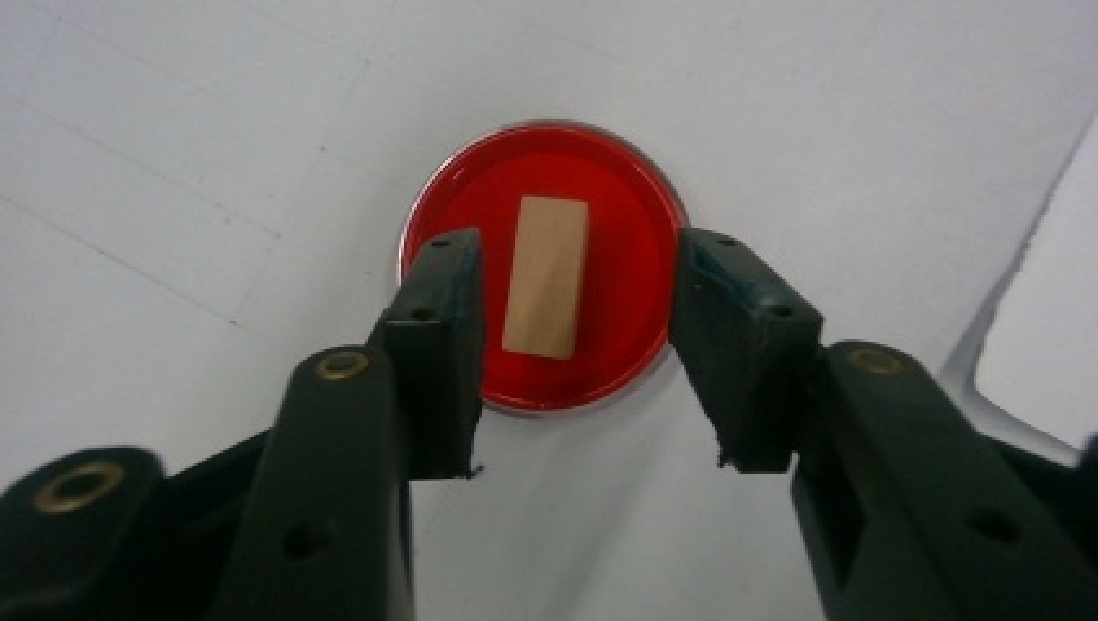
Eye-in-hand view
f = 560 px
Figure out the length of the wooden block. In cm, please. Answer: Approximately 3.5 cm.
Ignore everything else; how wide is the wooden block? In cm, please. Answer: Approximately 1.6 cm.
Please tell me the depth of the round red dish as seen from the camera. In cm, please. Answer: Approximately 15.2 cm.
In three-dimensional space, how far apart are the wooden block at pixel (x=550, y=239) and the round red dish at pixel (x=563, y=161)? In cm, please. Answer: Approximately 3.6 cm.
